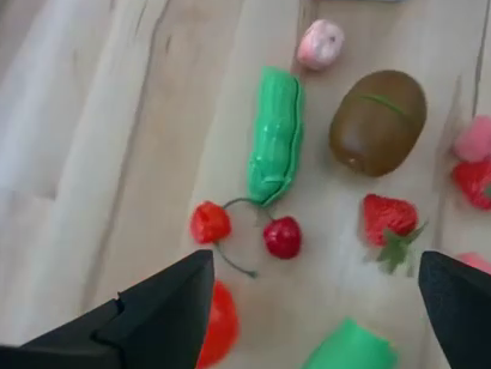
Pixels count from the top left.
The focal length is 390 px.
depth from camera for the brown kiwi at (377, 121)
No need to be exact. The camera is 221 millimeters from the brown kiwi at (377, 121).
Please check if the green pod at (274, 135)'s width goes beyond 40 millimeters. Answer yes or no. No
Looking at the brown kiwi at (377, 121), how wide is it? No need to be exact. It measures about 49 millimeters.
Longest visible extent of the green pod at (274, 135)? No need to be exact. Somewhere around 85 millimeters.
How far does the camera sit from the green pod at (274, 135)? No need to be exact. 236 millimeters from the camera.
